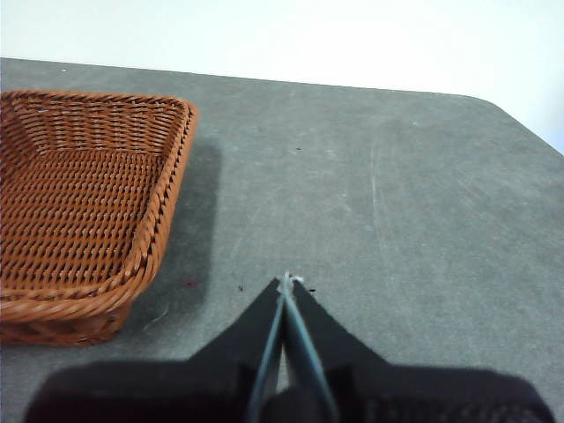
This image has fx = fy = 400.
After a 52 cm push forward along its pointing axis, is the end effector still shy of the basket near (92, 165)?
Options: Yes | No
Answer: No
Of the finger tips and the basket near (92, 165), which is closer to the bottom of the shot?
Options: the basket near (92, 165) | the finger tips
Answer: the finger tips
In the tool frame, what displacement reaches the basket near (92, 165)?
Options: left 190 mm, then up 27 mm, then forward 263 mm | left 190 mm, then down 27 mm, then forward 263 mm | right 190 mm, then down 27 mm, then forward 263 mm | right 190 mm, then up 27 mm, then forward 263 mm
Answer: left 190 mm, then down 27 mm, then forward 263 mm
